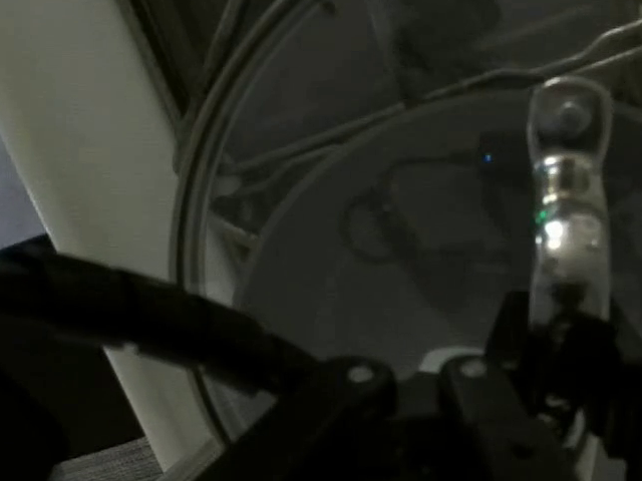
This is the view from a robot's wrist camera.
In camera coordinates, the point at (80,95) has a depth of 340 millimeters.
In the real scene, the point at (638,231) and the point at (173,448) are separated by 242 millimeters, point to point.
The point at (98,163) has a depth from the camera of 345 millimeters.
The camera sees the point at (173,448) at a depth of 360 millimeters.
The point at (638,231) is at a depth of 220 millimeters.
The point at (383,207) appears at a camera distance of 217 millimeters.
